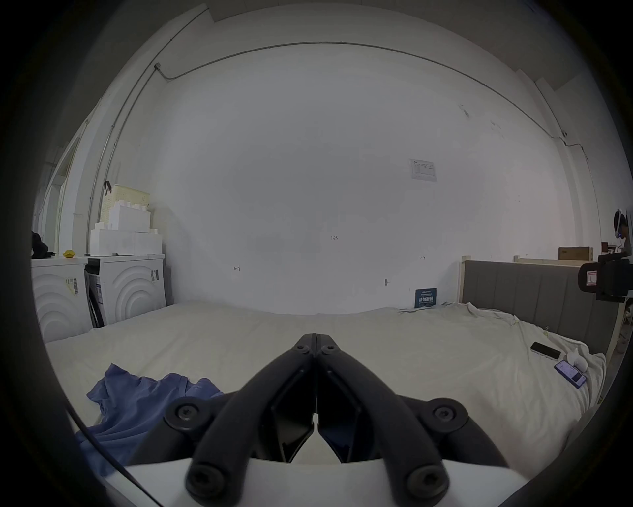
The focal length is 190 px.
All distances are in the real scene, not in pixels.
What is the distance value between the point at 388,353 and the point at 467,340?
34.4cm

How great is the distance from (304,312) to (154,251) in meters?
1.168

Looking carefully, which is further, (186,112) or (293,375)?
(186,112)

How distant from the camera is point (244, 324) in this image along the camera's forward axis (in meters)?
0.834

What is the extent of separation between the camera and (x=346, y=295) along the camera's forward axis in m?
1.145

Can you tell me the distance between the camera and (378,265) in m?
1.143

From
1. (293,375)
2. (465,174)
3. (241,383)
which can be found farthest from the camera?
(465,174)

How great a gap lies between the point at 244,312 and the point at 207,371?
0.628 meters

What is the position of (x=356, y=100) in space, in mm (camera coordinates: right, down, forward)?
(309, -1206, 1129)

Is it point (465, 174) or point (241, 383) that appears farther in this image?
point (465, 174)

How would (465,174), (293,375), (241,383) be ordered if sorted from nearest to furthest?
(293,375) < (241,383) < (465,174)

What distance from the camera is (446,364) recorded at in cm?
43.2

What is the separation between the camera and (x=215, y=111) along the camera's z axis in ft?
3.852

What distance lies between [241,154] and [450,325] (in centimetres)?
165.8

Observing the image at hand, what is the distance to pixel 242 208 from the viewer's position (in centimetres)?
116.7

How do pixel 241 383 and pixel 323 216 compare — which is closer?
pixel 241 383

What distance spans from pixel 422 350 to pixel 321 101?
1.681 meters

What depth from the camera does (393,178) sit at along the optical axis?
3.734 ft

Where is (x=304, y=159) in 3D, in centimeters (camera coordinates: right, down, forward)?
(-8.4, -63.0, 115.0)

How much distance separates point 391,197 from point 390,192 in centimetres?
3.5

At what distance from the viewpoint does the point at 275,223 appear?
116.0 cm

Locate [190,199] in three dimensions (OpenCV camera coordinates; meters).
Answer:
(-0.969, -0.415, 1.183)

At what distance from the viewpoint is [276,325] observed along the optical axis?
86.6cm
